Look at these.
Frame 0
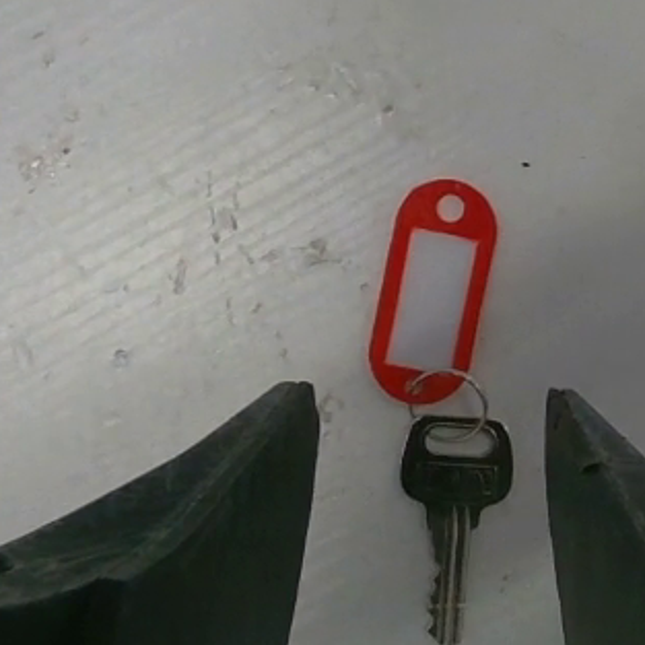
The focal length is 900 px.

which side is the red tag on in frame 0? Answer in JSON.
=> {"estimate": "right"}
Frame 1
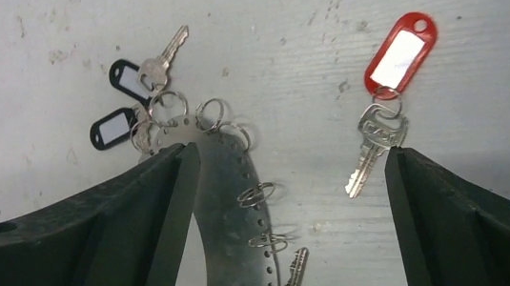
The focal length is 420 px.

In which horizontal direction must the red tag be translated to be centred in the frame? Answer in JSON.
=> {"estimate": "left"}
